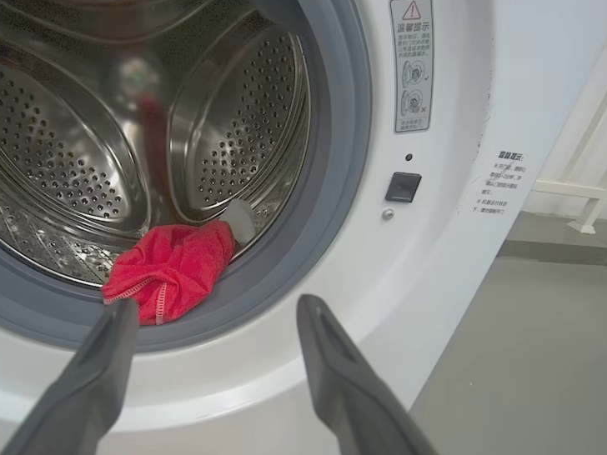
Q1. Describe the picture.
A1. A gripper is in front of an open white front-loading washing machine with a red cloth in its metal drum.

Q2. what depth is the red garment at pixel (175, 268) at
(Unit: millimetres) A rough figure will do.
A2. Around 346 millimeters.

Q3. Looking at this photo, what's the depth of the point at (600, 262)? (Unit: millimetres) A rough figure will do.
A3. Roughly 1636 millimeters.

Q4. camera to the point at (141, 171) distance pls
(Unit: millimetres) A rough figure will do.
A4. Roughly 609 millimeters.

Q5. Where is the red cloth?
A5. Inside the washing machine drum, at the opening

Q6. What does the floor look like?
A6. The floor is plain, smooth and grey.

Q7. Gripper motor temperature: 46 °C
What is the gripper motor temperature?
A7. 46 °C

